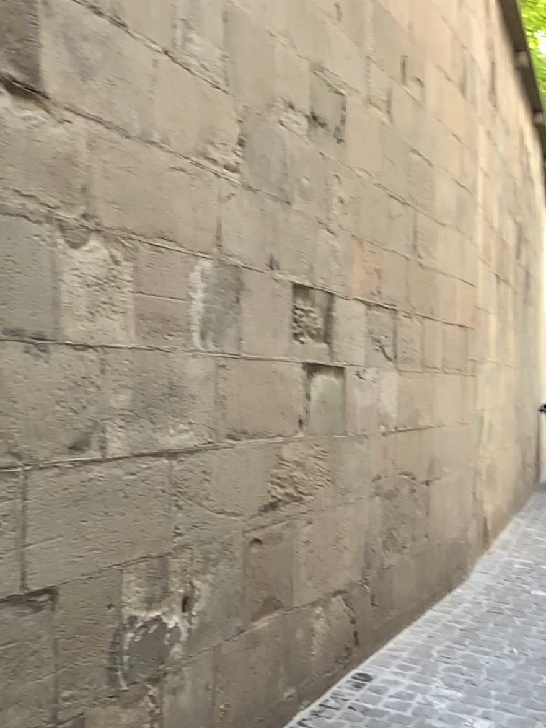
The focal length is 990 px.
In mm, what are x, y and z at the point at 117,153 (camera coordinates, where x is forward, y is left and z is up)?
(2699, 420, 567)

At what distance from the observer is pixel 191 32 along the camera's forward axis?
10.2 feet

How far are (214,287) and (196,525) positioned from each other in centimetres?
76

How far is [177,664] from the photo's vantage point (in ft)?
9.71

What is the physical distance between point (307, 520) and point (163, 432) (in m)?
1.20

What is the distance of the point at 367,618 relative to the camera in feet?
15.0

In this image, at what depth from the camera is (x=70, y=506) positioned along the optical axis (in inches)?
97.4

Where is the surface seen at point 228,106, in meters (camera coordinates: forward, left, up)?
(3.32, 0.15, 0.85)

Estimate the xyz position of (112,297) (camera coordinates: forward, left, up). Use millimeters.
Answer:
(2662, 429, 178)

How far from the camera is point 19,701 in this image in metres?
2.28

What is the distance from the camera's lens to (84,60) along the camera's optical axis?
257 centimetres

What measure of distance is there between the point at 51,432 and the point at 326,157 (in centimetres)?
221

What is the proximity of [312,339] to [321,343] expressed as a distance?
107 mm

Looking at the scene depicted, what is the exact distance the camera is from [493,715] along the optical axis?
379 cm

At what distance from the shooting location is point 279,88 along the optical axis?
3730 mm

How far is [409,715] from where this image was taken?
375 cm
